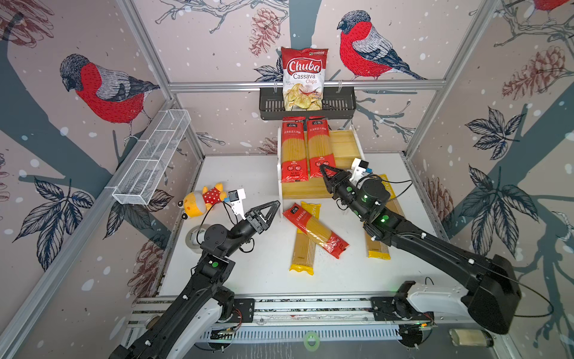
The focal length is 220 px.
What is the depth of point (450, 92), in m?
0.95
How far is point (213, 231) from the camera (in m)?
0.55
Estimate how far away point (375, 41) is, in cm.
84.8
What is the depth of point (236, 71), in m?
0.92
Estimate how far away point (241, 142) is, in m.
1.23
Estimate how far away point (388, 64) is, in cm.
91.7
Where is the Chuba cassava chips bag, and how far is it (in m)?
(303, 71), 0.857 m
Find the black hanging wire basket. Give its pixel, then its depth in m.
(340, 103), 0.958 m
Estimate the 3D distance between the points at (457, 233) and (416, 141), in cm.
51.2
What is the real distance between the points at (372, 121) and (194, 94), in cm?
87.8
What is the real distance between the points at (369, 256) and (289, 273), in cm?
31.8
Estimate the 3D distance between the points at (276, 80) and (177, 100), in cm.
46.5
